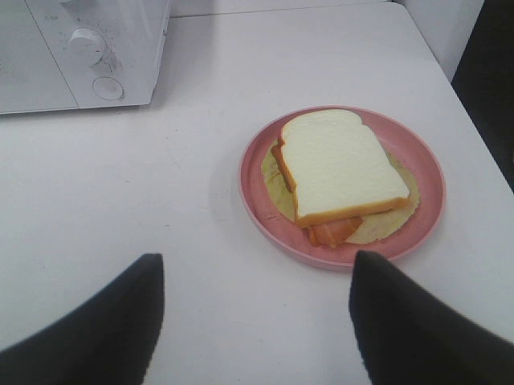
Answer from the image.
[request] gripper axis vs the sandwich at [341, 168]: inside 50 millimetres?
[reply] no
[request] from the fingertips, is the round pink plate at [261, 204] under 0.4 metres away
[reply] yes
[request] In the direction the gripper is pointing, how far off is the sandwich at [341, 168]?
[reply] 26 centimetres
